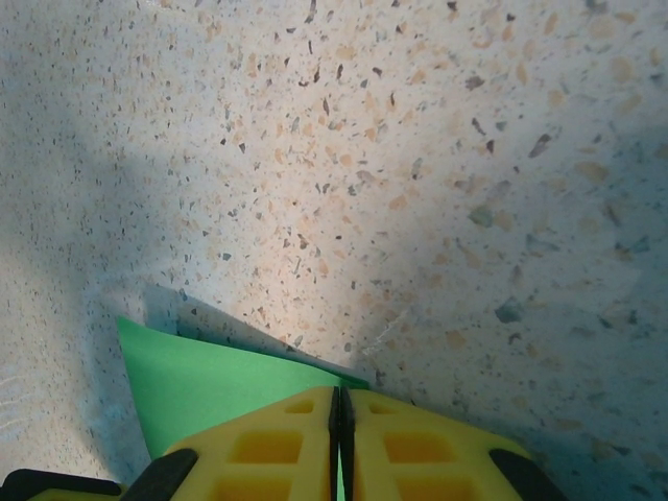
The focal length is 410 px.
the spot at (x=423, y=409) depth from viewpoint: 77 millimetres
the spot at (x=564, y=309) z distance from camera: 64 millimetres
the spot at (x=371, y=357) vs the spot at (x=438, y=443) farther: the spot at (x=371, y=357)
